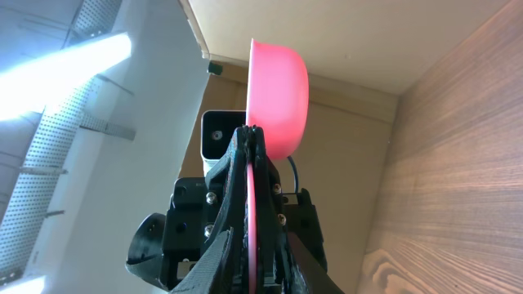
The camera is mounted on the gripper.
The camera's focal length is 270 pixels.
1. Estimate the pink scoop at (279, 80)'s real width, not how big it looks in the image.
About 3.2 centimeters
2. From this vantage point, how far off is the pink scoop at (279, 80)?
About 13.8 centimeters
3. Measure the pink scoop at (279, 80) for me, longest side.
About 6.2 centimeters
